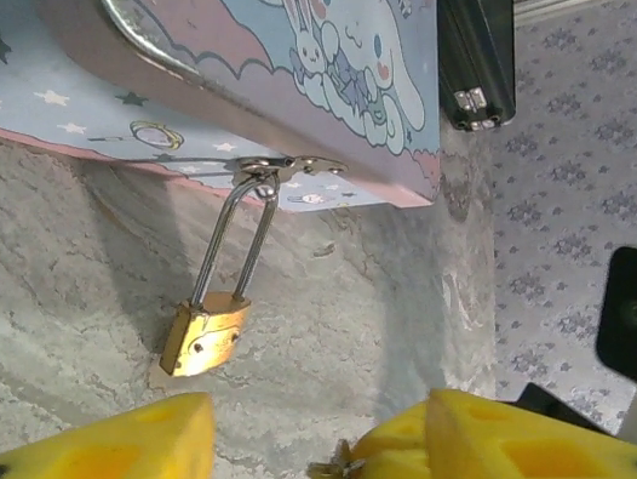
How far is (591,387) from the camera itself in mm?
662

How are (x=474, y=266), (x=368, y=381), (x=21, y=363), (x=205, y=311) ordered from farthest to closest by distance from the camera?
(x=474, y=266)
(x=368, y=381)
(x=205, y=311)
(x=21, y=363)

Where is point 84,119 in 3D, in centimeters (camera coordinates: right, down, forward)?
(-5.6, -2.9, 11.1)

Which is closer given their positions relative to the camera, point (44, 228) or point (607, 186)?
point (44, 228)

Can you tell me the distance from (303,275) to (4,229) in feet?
0.485

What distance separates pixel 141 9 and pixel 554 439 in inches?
3.63

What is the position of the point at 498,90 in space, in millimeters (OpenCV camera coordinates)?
(166, -138, 440)

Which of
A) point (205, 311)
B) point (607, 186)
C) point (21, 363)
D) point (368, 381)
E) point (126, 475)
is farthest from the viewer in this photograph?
point (607, 186)

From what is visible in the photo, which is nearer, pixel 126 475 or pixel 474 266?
pixel 126 475

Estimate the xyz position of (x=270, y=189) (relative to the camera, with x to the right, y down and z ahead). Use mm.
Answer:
(-16, -16, 155)

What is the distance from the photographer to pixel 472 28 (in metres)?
0.368

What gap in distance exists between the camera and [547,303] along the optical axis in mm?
712

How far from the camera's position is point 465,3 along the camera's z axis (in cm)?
34.5

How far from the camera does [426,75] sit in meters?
0.204

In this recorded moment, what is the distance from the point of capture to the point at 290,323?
9.32 inches

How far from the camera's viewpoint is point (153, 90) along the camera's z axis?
8.9 cm

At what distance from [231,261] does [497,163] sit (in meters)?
0.694

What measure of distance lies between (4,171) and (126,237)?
4.2 cm

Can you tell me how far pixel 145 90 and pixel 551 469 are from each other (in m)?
0.094

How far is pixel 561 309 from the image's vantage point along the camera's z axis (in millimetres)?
701

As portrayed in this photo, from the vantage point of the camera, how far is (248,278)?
0.568 feet

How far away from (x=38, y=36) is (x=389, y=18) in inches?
4.90
